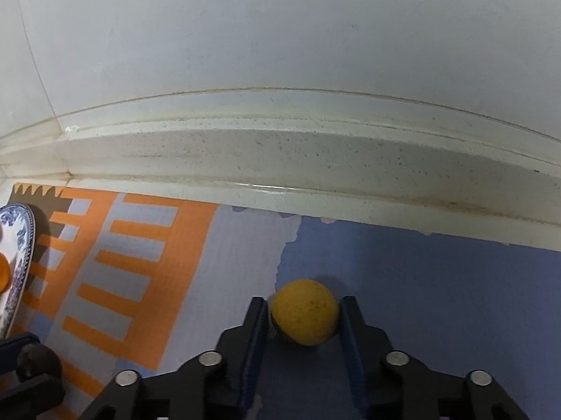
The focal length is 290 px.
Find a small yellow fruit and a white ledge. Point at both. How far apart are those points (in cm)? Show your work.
Small yellow fruit: pixel (305, 311), depth ~ 10.7 cm
White ledge: pixel (299, 151), depth ~ 16.3 cm
Difference in the image plane ~ 7.7 cm
Depth difference = 16.3 - 10.7 = 5.6 cm
Straight-line distance = sqrt(difference in the image plane**2 + depth difference**2) = sqrt(7.7**2 + 5.6**2) = 9.5 cm
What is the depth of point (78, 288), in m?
0.134
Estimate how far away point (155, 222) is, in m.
0.163
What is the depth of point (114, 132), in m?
0.174
